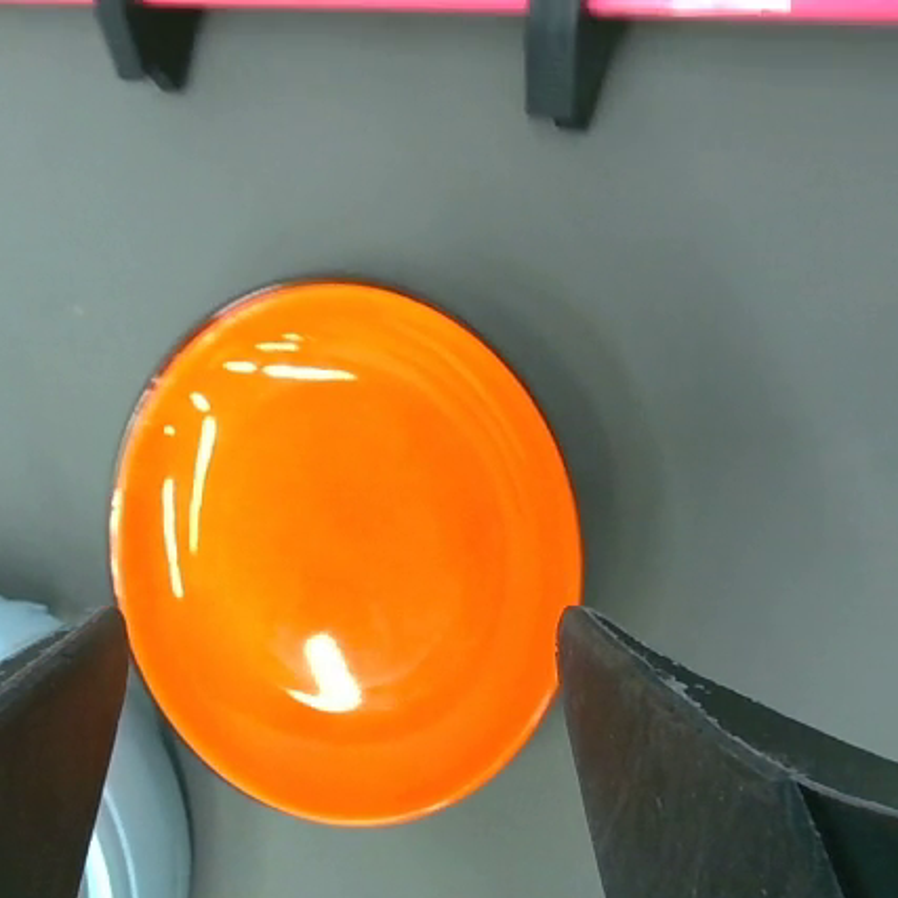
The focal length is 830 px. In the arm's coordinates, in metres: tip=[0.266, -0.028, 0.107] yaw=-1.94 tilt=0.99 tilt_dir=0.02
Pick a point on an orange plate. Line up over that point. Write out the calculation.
Orange plate: at (345, 541)
Spot straight below the gripper: (496, 590)
Error right in the image: about -0.046 m
Error up in the image: about 0.012 m
Image right, in the arm's axes = (cos(yaw), sin(yaw)) = (cos(-1.94), sin(-1.94)) = (-0.361, -0.933)
Image up, in the arm's axes = (-sin(yaw), cos(yaw)) = (0.933, -0.361)
Move = error right * image right + error up * image up = -0.046 * (-0.361, -0.933) + 0.012 * (0.933, -0.361) = (0.028, 0.039) m
New position = tip + move = (0.266, -0.028) + (0.028, 0.039) = (0.294, 0.011) m
Distance to move = sqrt(0.028^2 + 0.039^2) = 0.048 m
Already lined up (within 0.02 m)? 0.048 >= 0.02, so no
